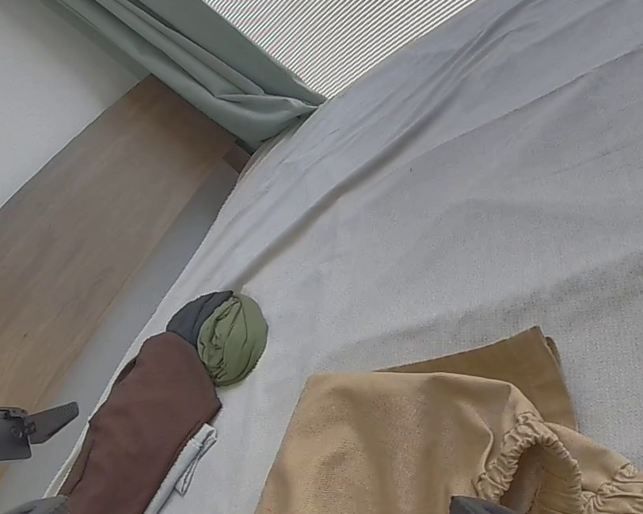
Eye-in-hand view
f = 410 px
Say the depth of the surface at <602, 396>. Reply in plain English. 200 millimeters.
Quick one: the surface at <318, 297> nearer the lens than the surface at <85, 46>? yes
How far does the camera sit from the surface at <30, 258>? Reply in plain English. It's 856 millimeters away.
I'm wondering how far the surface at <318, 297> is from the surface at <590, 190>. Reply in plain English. My estimate is 306 millimeters.
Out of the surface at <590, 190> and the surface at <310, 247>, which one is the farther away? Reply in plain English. Looks like the surface at <310, 247>.
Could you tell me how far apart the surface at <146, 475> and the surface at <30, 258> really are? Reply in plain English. Best guess: 721 millimeters.
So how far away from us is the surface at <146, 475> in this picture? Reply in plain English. 421 millimeters, roughly.
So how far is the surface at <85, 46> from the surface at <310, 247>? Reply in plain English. roughly 1229 millimeters
